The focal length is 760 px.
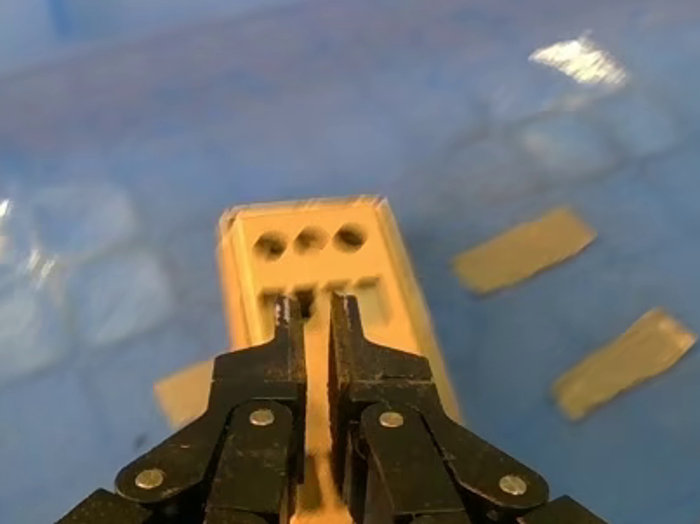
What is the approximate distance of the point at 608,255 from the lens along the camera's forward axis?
23.6 cm

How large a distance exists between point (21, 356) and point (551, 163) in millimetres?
177

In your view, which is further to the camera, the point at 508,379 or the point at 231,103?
the point at 231,103

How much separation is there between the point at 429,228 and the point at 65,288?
0.11 meters

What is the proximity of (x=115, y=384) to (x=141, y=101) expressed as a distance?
11.4 cm

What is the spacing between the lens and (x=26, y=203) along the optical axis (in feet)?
0.76

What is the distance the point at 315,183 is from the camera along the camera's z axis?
0.807 ft

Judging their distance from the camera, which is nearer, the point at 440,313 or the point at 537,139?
the point at 440,313

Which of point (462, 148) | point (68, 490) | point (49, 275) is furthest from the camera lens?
point (462, 148)

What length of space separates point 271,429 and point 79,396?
9.5 cm

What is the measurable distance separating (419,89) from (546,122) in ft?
0.15

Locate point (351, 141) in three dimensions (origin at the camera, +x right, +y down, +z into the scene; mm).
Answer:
(0, -40, 260)

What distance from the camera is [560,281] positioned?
0.749 feet

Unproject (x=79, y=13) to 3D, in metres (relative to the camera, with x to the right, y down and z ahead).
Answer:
(-0.099, -0.090, 0.272)

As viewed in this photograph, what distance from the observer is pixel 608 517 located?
18.3cm

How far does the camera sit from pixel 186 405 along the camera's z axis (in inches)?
7.56

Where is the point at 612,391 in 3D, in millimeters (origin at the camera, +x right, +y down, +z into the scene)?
(69, 35, 206)

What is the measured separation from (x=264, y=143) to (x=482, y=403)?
0.375 ft

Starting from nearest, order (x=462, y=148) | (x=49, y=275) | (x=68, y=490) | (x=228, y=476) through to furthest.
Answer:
(x=228, y=476)
(x=68, y=490)
(x=49, y=275)
(x=462, y=148)

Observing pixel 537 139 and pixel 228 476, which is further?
pixel 537 139

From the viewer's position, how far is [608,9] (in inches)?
12.55

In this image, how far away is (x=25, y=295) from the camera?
209 millimetres

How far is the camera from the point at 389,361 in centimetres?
14.4
